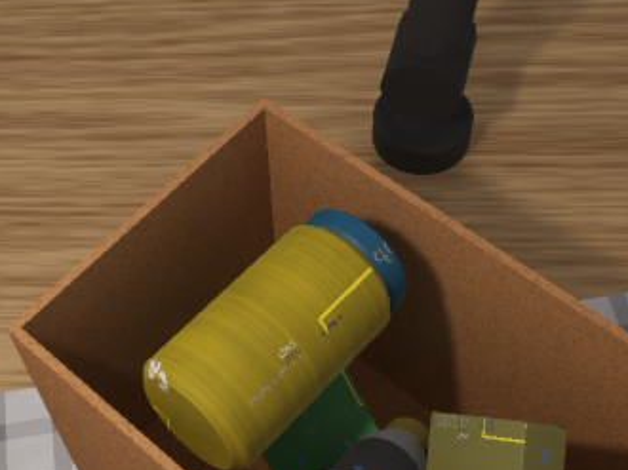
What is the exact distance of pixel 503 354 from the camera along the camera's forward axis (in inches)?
25.34

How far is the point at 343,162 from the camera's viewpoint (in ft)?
2.029

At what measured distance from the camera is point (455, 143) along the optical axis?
2.818ft

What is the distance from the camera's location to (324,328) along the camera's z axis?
55.9cm

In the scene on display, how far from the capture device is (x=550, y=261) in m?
0.837

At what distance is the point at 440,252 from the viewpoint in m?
0.613

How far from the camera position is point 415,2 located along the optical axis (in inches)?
29.97
